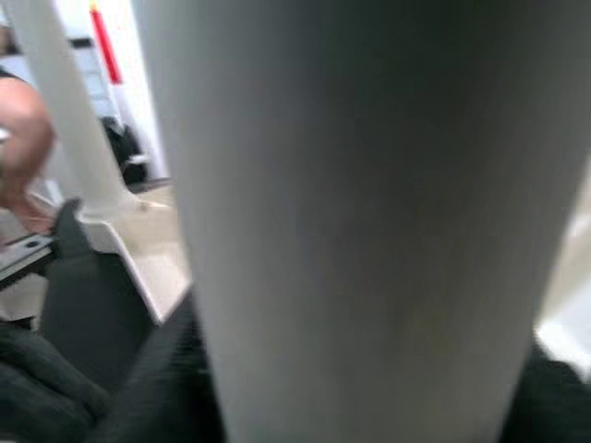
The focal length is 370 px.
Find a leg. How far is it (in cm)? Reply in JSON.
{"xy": [370, 222], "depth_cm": 4.7}
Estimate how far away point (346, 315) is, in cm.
5.3
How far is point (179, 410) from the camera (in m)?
0.061
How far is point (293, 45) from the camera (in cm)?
4.0
